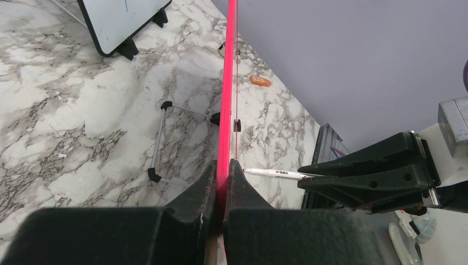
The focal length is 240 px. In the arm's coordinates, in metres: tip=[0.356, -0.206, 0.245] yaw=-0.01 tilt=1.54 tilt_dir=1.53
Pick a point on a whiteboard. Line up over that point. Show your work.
Whiteboard: at (116, 17)
Where the gripper would land: (119, 241)
Offset right in the picture ≈ -0.114 m
Offset up in the picture ≈ 0.313 m
Picture right, in the arm's axes = (cos(yaw), sin(yaw)) = (cos(-0.01), sin(-0.01)) = (1.000, -0.010)
Picture up, in the arm's axes = (-sin(yaw), cos(yaw)) = (0.010, 1.000)
Move = offset right × picture right + offset up × picture up = -0.114 × (1.000, -0.010) + 0.313 × (0.010, 1.000) = (-0.111, 0.314) m
Goal = tip + move = (0.356, -0.206) + (-0.111, 0.314) = (0.245, 0.108) m
Length of the move = √((-0.111)² + 0.314²) = 0.333 m
Lined up to begin with (within 0.02 m)? 0.333 ≥ 0.02, so no
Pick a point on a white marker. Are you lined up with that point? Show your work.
White marker: at (278, 174)
Where the gripper would land: (119, 241)
Offset right in the picture ≈ 0.122 m
Offset up in the picture ≈ 0.062 m
Picture right, in the arm's axes = (cos(yaw), sin(yaw)) = (cos(-0.01), sin(-0.01)) = (1.000, -0.010)
Picture up, in the arm's axes = (-sin(yaw), cos(yaw)) = (0.010, 1.000)
Move = offset right × picture right + offset up × picture up = 0.122 × (1.000, -0.010) + 0.062 × (0.010, 1.000) = (0.123, 0.061) m
Goal = tip + move = (0.356, -0.206) + (0.123, 0.061) = (0.479, -0.145) m
Length of the move = √(0.123² + 0.061²) = 0.137 m
Lined up (within 0.02 m)? 0.137 ≥ 0.02, so no
